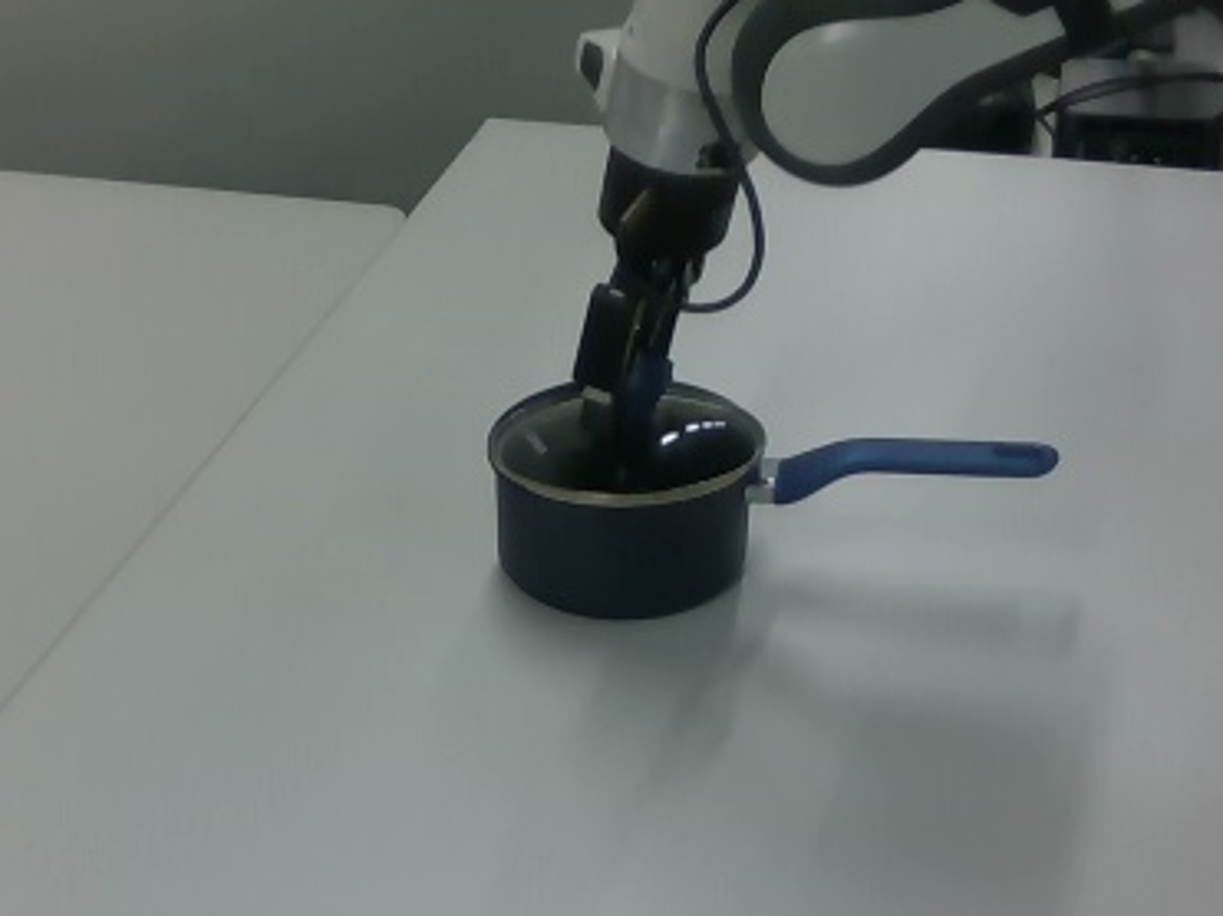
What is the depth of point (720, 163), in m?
1.076
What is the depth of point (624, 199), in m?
1.111
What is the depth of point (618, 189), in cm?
111.2
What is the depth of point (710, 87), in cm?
104.3
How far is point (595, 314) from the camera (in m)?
1.121
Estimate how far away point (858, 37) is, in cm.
91.3
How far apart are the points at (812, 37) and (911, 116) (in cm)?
5.9
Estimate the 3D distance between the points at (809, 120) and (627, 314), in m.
0.196
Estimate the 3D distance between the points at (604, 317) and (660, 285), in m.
0.053
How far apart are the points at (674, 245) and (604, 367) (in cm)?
7.8
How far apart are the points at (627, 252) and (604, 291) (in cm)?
3.0
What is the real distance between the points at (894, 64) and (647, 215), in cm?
21.2
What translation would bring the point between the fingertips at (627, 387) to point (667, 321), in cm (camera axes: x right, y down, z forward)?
2.6, -4.2, 1.1
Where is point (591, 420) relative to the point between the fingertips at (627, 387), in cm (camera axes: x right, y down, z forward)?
-2.7, 2.5, -4.3
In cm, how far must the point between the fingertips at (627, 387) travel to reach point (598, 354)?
7.3
